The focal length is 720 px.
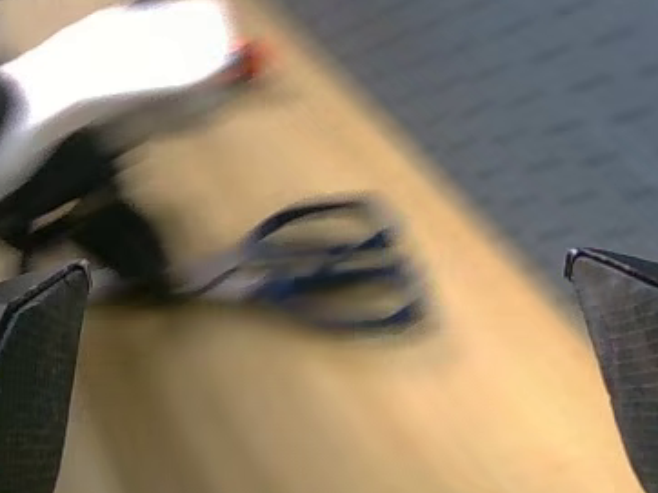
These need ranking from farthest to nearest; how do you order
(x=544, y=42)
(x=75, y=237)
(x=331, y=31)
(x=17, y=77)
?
(x=331, y=31), (x=544, y=42), (x=75, y=237), (x=17, y=77)

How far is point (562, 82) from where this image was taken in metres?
0.351

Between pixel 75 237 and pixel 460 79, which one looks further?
pixel 460 79

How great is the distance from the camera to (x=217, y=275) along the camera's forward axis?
13.25 inches

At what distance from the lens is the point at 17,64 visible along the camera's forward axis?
0.798 ft

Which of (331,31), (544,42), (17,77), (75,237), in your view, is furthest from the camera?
(331,31)

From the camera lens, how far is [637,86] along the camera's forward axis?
1.052ft

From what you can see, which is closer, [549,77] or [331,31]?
[549,77]

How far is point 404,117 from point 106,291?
228 millimetres

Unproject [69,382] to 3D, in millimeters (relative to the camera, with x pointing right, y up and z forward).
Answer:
(-35, -19, 95)

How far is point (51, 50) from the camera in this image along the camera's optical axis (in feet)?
0.813

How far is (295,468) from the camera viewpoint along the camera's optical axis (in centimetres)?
28.3

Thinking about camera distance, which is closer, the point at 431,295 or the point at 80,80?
the point at 80,80

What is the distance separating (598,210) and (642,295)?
286mm

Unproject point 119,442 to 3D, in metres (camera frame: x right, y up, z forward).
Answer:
(-0.082, -0.077, 0.273)

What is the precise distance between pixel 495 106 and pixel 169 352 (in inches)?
8.53

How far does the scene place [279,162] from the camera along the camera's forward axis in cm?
40.7

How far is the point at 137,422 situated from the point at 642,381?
0.746 ft

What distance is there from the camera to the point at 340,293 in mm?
351

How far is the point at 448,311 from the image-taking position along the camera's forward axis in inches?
13.98

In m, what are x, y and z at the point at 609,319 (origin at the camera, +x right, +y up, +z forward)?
(0.038, -0.010, 0.101)

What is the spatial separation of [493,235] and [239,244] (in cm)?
14.0
